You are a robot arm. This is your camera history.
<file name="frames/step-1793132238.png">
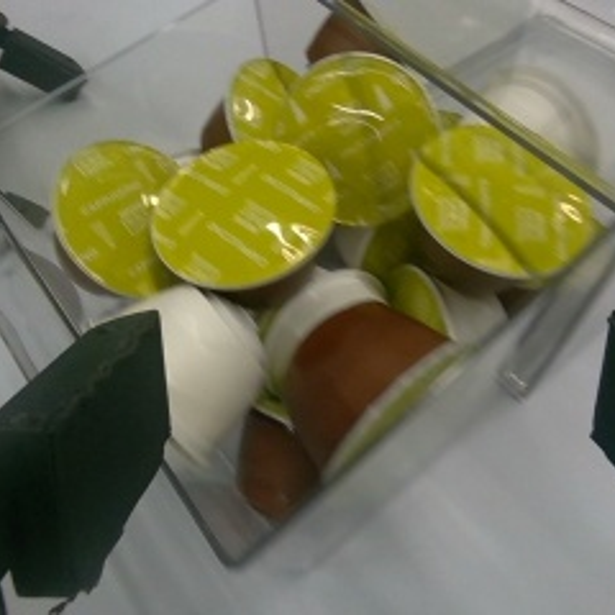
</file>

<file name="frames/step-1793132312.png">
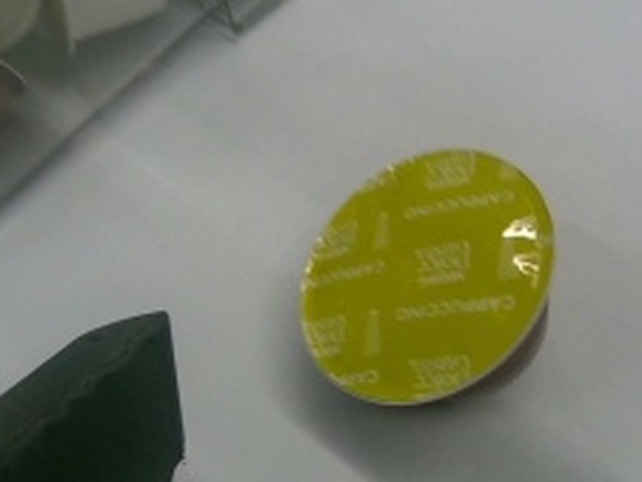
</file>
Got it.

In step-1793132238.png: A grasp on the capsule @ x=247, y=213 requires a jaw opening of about 5.3 cm.
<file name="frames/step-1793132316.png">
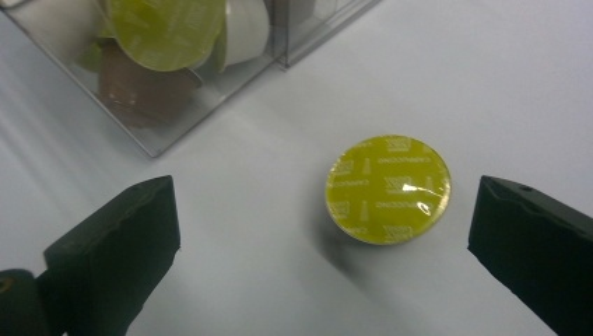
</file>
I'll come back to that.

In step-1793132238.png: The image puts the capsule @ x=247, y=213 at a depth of 15.6 cm.
